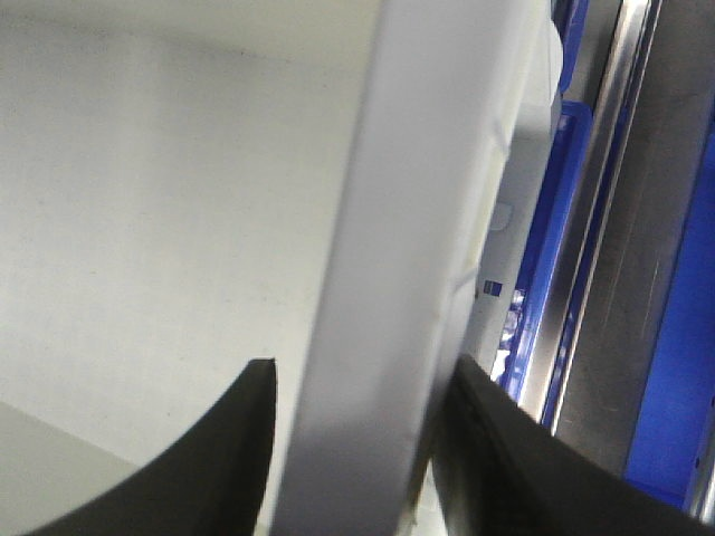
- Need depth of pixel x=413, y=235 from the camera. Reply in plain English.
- From the lens, pixel x=413, y=235 is about 7.7 cm away.
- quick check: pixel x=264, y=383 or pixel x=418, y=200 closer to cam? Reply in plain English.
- Depth-wise, of pixel x=264, y=383 and pixel x=418, y=200, the nearer is pixel x=418, y=200.
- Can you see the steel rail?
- Yes
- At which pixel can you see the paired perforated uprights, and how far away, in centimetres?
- This photo doesn't show any paired perforated uprights.
